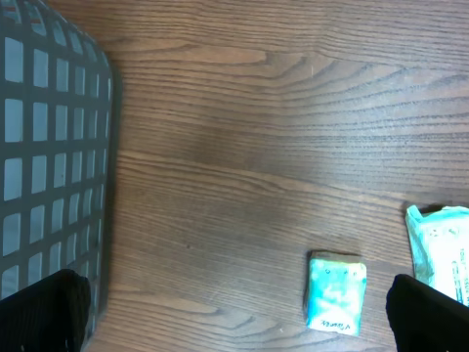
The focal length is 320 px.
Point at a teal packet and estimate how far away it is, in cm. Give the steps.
Pixel: (336, 284)
Opposite edges: (329, 331), (340, 254)
Apparent span = √((340 − 329)² + (331 − 254)²) = 78 px
Physical span ≈ 7.6 cm
Distance = focal length × physical span / apparent span = 320 × 7.6 / 78 = 31.2 cm
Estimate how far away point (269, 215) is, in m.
0.338
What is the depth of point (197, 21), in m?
0.327
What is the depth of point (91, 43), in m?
0.278
